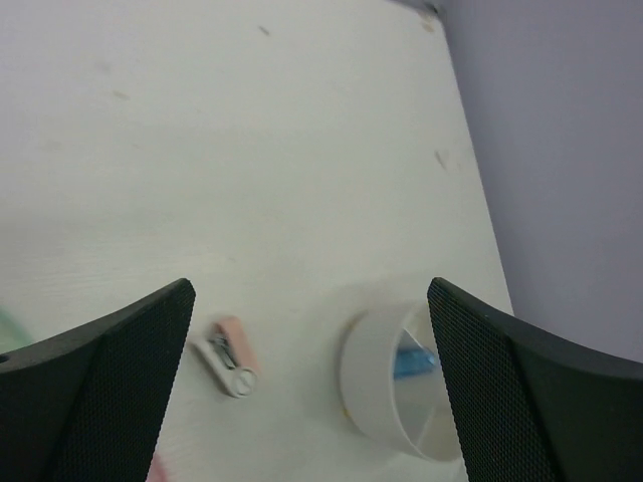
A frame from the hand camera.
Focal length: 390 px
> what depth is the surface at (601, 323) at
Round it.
Approximately 0.59 m.
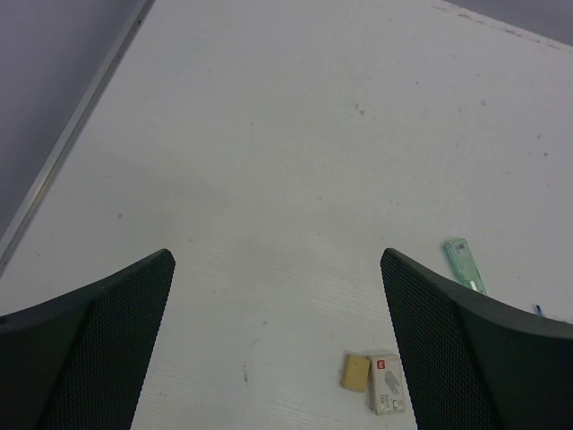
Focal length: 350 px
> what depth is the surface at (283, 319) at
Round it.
Approximately 0.37 m.
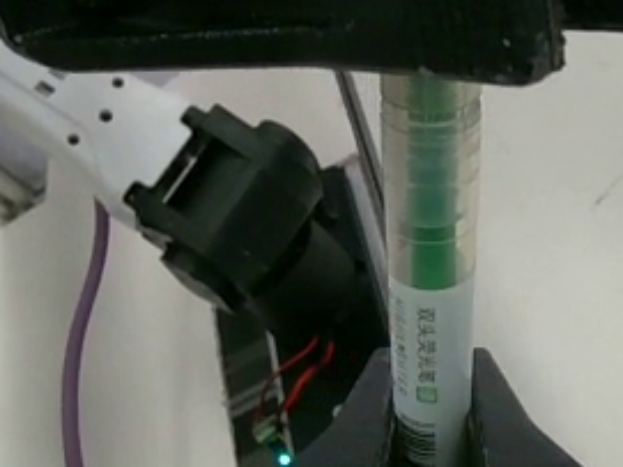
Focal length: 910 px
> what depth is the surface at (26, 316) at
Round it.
Approximately 0.71 m.
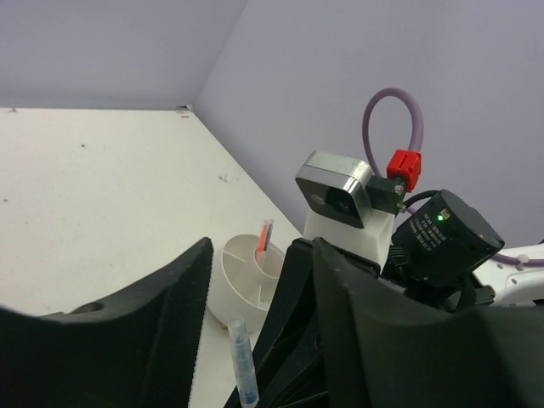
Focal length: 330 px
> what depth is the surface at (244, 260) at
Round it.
Approximately 0.53 m.
